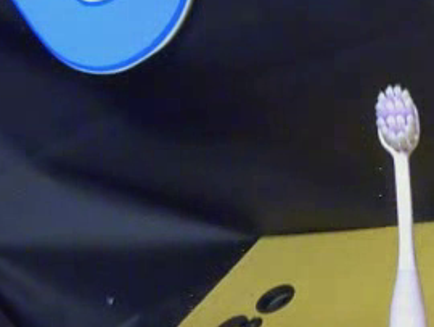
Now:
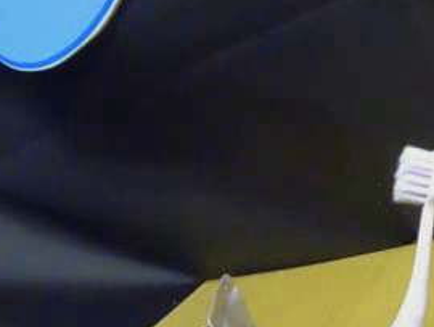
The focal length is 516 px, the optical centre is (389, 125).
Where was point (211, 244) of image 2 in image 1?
[270, 208]
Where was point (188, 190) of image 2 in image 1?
[255, 173]
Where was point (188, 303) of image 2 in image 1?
[250, 258]
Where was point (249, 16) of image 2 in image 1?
[314, 40]
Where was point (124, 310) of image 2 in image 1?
[188, 263]
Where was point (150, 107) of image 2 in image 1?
[218, 108]
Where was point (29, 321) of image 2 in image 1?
[101, 281]
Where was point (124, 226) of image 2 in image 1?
[193, 199]
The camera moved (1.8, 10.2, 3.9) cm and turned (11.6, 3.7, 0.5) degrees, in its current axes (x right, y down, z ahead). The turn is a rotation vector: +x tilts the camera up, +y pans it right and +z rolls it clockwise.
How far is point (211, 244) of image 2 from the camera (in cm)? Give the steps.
Same point in image 1: (270, 208)
Lens distortion: too large to triangulate
Estimated depth ≈ 54.6 cm
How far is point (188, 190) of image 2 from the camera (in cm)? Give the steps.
Same point in image 1: (255, 173)
Lens distortion: too large to triangulate
Estimated depth ≈ 50.2 cm
